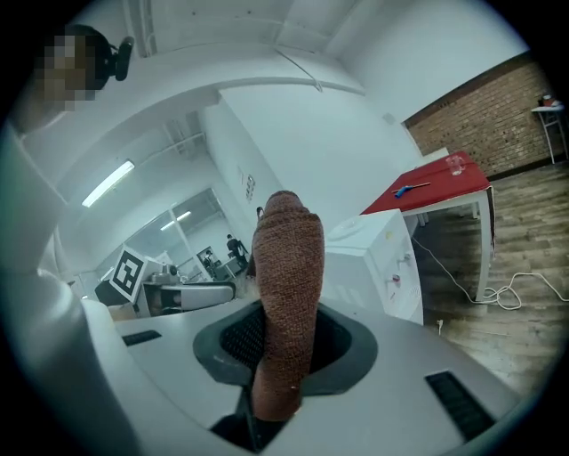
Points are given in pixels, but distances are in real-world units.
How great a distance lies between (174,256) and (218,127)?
89.20 inches

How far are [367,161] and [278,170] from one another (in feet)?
2.965

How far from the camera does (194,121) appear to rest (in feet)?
5.724

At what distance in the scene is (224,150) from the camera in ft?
4.390

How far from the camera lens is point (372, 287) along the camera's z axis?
1.125 ft

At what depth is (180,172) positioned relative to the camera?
6.847ft

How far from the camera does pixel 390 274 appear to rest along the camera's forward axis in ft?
1.219

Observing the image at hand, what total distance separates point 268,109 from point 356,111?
116.8cm

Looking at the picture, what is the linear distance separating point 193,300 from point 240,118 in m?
1.014

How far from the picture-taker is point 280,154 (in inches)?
29.79

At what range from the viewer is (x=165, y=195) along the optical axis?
1.968 m

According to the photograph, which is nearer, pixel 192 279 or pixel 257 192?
pixel 257 192

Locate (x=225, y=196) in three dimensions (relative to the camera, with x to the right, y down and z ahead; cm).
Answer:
(-119.6, -64.5, 237.6)

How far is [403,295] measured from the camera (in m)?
0.418

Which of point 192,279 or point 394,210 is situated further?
point 192,279

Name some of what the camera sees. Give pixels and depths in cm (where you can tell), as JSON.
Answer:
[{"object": "dispenser", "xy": [378, 259], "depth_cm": 34.1}, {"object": "folded strip", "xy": [287, 303]}]

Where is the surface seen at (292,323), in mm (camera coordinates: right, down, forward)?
(2, 51, 65)

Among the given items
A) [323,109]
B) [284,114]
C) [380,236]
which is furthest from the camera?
[323,109]
